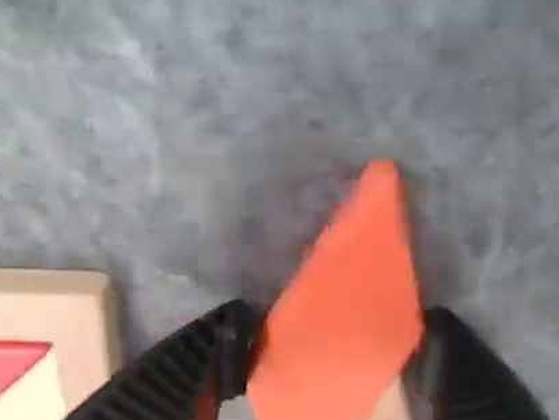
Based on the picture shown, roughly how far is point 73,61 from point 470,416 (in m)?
0.083

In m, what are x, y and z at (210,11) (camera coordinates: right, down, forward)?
(-0.011, -0.031, 0.097)

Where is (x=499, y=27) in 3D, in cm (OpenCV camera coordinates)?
(3.5, -2.9, 9.8)

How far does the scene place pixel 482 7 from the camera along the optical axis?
0.097 meters

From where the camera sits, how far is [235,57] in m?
0.100

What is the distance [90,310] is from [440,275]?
0.065 m

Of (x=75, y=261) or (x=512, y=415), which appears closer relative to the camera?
(x=512, y=415)

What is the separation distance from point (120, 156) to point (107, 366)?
0.134 ft

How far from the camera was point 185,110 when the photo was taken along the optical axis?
0.103m

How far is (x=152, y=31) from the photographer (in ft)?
0.323

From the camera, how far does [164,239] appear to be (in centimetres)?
11.3

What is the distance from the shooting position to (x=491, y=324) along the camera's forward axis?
0.119 m

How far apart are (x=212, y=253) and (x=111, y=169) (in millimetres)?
23

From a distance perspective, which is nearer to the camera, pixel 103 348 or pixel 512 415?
pixel 512 415

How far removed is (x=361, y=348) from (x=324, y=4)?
0.061 meters

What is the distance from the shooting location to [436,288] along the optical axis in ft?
0.378

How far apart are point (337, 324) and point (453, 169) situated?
3.4 cm

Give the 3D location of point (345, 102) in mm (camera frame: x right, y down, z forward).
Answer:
(11, -18, 102)

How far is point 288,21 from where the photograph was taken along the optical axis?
9.8 cm

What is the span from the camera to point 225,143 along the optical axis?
0.346 ft
